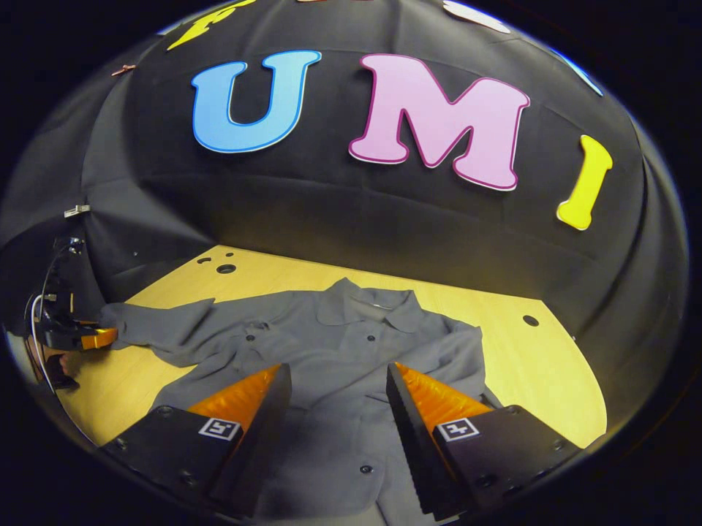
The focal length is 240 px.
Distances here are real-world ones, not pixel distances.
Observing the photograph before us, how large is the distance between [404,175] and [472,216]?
18.7 cm

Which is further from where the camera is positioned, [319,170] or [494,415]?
[319,170]

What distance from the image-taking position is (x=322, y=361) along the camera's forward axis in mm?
319

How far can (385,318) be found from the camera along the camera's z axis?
471 millimetres

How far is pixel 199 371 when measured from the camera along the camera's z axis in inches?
10.34

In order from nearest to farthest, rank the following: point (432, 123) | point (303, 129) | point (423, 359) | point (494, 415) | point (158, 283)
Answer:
point (494, 415) < point (423, 359) < point (432, 123) < point (303, 129) < point (158, 283)

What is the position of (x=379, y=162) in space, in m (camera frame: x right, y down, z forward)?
(0.058, -0.229, 0.431)

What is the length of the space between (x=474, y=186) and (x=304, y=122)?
0.38 meters

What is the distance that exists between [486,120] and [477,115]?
21 mm

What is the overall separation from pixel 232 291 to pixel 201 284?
0.10 metres

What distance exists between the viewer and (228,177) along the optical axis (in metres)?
0.48

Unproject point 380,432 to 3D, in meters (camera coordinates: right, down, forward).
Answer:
(0.040, 0.234, 0.216)

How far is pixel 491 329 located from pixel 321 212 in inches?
20.10

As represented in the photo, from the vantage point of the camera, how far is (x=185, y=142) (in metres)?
0.41

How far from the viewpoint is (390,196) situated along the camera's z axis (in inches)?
18.86

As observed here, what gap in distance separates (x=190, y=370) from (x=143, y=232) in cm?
55.7

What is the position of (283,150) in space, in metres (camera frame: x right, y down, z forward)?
(-0.140, -0.274, 0.433)

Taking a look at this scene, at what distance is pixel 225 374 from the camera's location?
0.27 m

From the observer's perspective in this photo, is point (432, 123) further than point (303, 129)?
No

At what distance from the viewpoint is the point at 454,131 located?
362 millimetres

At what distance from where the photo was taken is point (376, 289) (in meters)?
0.56

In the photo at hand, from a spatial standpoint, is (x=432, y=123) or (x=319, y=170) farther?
(x=319, y=170)

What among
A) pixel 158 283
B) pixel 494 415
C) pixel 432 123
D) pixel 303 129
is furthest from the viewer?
pixel 158 283
